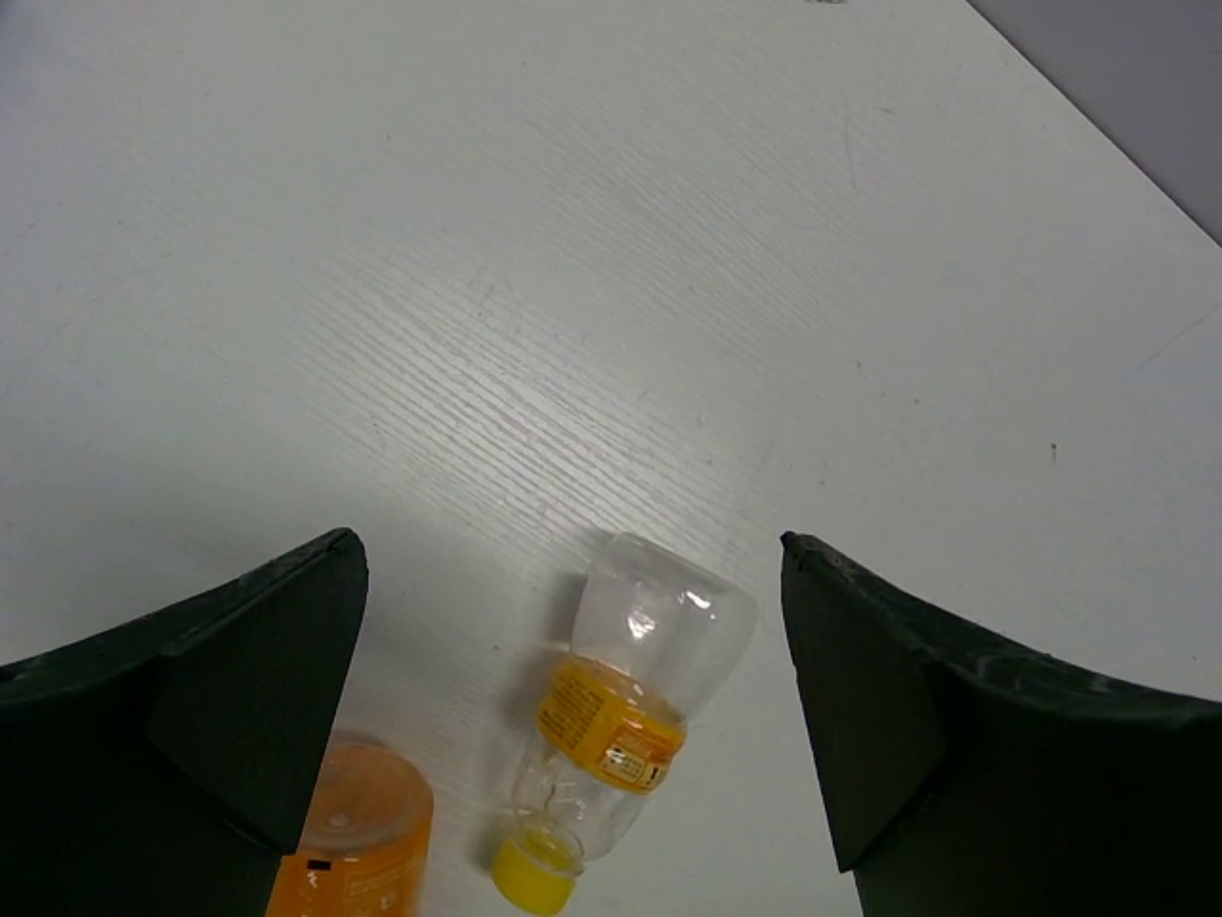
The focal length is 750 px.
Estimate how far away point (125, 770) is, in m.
0.076
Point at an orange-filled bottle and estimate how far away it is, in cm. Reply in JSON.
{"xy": [358, 860], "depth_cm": 22.7}
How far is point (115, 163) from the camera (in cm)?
27.9
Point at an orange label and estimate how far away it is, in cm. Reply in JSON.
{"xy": [621, 734], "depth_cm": 26.9}
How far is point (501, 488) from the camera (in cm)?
31.4
